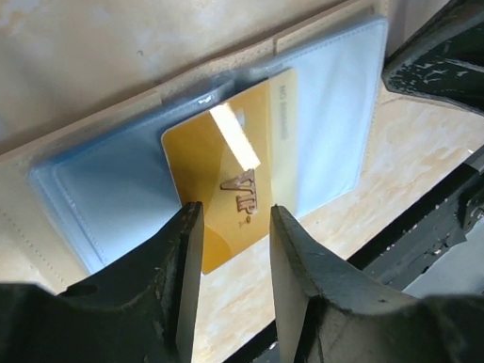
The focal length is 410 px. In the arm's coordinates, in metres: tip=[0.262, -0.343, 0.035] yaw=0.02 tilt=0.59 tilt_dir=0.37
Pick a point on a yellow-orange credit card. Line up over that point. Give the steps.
Yellow-orange credit card: at (231, 149)
Going straight down, the gripper lands at: (213, 193)
Error right in the picture ≈ 0.008 m
Error up in the picture ≈ 0.018 m
Picture right, in the arm's axes = (cos(yaw), sin(yaw)) = (cos(0.02), sin(0.02)) = (1.000, 0.020)
Picture up, in the arm's axes = (-sin(yaw), cos(yaw)) = (-0.020, 1.000)
Move = error right × picture right + error up × picture up = 0.008 × (1.000, 0.020) + 0.018 × (-0.020, 1.000) = (0.008, 0.018) m
Goal = tip + move = (0.262, -0.343) + (0.008, 0.018) = (0.270, -0.325) m
Length of the move = √(0.008² + 0.018²) = 0.01970 m
Already lined up (within 0.02 m)? 0.01970 < 0.02, so yes
